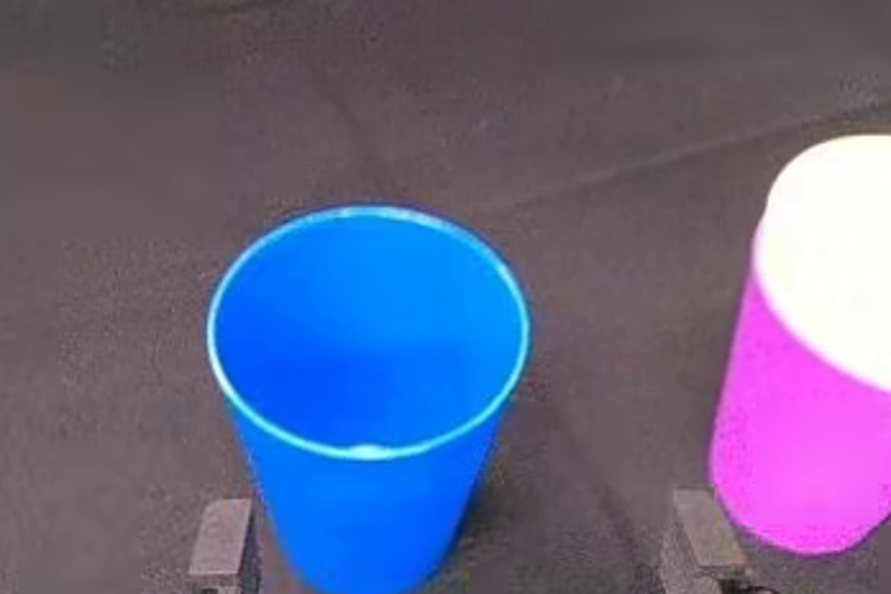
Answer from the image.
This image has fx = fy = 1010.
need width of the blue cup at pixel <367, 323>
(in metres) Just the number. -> 0.059
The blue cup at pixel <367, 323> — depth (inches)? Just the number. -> 9.6
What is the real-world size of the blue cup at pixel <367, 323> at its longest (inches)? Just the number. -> 3.2
